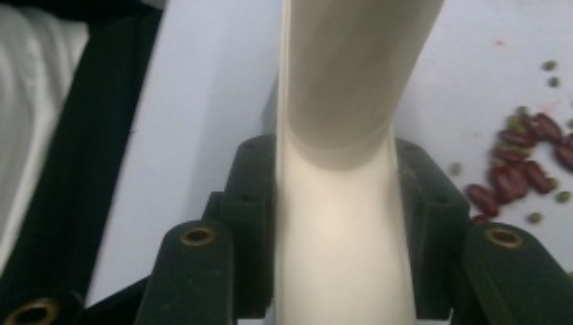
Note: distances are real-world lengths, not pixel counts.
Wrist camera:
Q: how far pixel column 188, row 153 from pixel column 484, row 88
A: 14.5 centimetres
Q: distance camera pixel column 188, row 153
A: 19.6 centimetres
Q: From the camera's point of view, is pixel column 250, row 298 or pixel column 242, row 0 farther away?
A: pixel column 242, row 0
Q: Work out how far pixel column 484, row 88 is from the camera's viewpoint.
A: 20.0 centimetres
Q: Under 48 centimetres from the camera, pixel column 24, row 47? True or false?
A: true
Q: Distance, pixel column 24, row 47 to pixel column 242, row 0?
A: 13.9 centimetres
